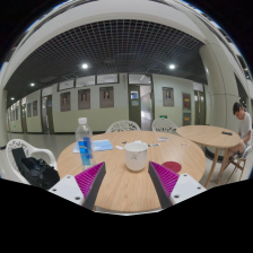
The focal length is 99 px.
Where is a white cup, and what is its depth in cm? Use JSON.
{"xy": [136, 156], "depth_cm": 34.9}
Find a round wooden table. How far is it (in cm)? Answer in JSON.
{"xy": [119, 188], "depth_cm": 28.0}
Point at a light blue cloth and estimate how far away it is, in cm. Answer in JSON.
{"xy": [103, 145], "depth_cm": 69.1}
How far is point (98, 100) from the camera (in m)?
4.276
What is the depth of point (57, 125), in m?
4.213
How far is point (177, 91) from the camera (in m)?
4.707
